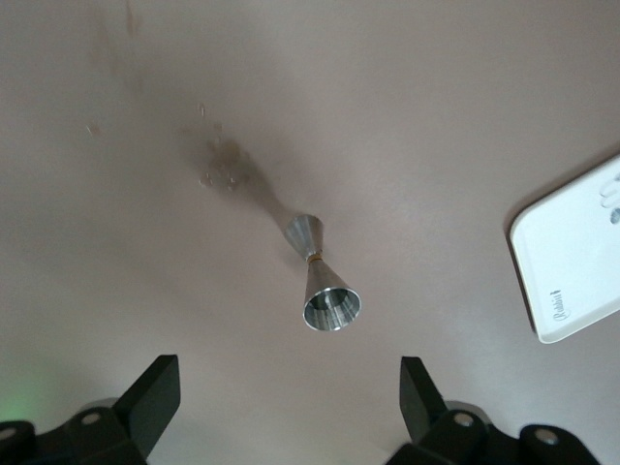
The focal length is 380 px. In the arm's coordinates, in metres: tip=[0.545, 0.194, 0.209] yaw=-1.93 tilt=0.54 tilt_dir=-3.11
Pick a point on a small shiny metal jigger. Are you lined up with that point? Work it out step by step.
Small shiny metal jigger: pixel (332, 305)
Where the gripper would land: (246, 177)
Gap right in the image ≈ 0.055 m
Gap up in the image ≈ -0.081 m
Image right, in the arm's axes = (cos(yaw), sin(yaw)) = (cos(-1.93), sin(-1.93)) = (-0.352, -0.936)
Image up, in the arm's axes = (-sin(yaw), cos(yaw)) = (0.936, -0.352)
Move = gap right × image right + gap up × image up = 0.055 × (-0.352, -0.936) + (-0.081) × (0.936, -0.352) = (-0.095, -0.023) m
Target = tip + move = (0.545, 0.194) + (-0.095, -0.023) = (0.450, 0.171) m
Distance to move = √((-0.095)² + (-0.023)²) = 0.098 m
Lined up (within 0.02 m)? 0.098 ≥ 0.02, so no
